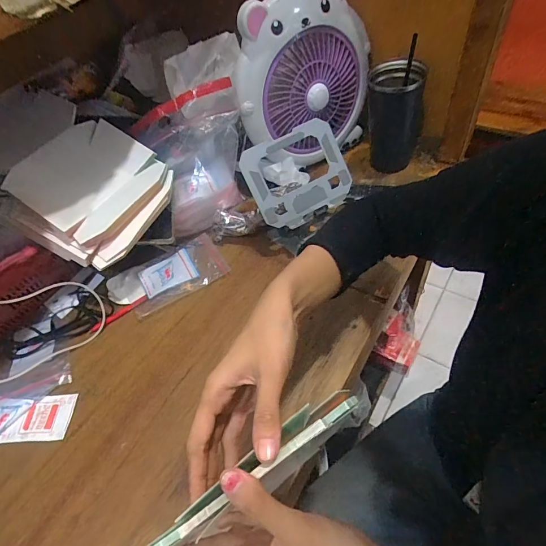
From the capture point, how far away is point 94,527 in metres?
0.38

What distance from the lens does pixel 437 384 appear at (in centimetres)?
120.9

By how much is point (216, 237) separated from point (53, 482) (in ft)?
1.28

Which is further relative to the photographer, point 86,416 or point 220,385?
point 86,416

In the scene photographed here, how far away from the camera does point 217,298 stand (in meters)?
0.54

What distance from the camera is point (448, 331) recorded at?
3.911ft

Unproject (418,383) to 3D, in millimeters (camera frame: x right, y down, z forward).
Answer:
(493, 375, 1220)

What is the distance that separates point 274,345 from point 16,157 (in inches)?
28.04

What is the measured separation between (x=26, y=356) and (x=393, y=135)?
710mm

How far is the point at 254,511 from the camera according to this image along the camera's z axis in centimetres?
21.2

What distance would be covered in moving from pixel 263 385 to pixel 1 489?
0.39m

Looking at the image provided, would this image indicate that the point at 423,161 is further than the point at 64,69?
No

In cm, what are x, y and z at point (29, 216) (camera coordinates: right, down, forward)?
(-32.1, -7.5, 47.5)

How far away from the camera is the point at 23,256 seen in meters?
0.51

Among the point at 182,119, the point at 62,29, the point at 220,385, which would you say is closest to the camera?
the point at 220,385

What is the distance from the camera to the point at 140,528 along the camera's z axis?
0.37 m

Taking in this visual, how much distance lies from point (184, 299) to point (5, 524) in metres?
0.32

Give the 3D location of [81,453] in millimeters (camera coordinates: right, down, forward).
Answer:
(-228, 213, 427)

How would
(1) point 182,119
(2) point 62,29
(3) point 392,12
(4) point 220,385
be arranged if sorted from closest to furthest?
(4) point 220,385
(1) point 182,119
(3) point 392,12
(2) point 62,29

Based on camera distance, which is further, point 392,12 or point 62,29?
point 62,29

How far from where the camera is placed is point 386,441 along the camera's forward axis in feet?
1.88

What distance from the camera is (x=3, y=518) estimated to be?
15.66 inches

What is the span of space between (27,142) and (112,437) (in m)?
0.58
